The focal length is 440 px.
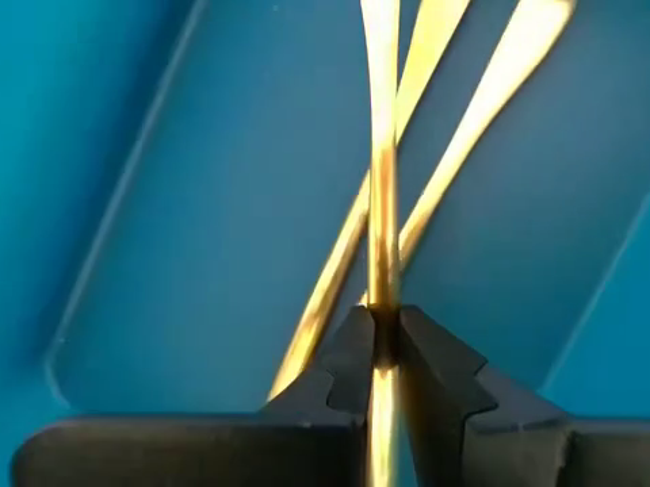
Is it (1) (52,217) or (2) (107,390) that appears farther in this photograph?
(2) (107,390)

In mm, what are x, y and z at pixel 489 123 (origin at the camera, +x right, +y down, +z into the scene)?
(56, -41, 147)

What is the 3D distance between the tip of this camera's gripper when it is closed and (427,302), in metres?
0.048

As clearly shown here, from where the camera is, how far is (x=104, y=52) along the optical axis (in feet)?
0.503

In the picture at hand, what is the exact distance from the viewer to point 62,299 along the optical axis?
188 mm

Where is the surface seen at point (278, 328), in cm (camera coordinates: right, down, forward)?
(-1.8, 3.2, 16.8)

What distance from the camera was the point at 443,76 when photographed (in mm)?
147

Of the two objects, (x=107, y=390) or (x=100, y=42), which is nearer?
(x=100, y=42)

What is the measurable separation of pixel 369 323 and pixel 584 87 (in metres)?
0.112

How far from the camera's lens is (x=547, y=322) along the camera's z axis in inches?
5.58

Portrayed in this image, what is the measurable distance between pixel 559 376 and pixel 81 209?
185 mm

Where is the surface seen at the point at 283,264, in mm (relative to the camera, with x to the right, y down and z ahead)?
(-16, 8, 170)

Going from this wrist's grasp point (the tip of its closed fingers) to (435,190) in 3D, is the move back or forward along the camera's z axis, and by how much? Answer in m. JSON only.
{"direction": "forward", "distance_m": 0.040}

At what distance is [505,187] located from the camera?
14.8 cm

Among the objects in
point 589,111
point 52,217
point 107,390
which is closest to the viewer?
point 589,111

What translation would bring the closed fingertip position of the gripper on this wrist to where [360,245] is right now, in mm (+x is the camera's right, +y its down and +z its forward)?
(-1, -19, 50)

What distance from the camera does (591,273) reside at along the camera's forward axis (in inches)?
5.46

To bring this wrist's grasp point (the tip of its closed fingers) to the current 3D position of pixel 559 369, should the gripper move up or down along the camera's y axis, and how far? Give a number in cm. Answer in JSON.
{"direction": "down", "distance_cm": 2.1}

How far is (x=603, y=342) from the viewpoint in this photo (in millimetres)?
135

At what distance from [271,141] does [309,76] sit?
0.028 meters

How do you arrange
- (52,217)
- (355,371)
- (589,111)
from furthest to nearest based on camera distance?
(52,217) > (589,111) > (355,371)

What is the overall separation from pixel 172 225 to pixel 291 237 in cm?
5.2

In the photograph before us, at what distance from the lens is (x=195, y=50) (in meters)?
0.177

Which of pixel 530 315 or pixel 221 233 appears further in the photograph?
pixel 221 233

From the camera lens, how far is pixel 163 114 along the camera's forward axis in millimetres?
181

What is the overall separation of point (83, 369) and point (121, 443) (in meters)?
0.180

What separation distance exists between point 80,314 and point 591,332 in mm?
198
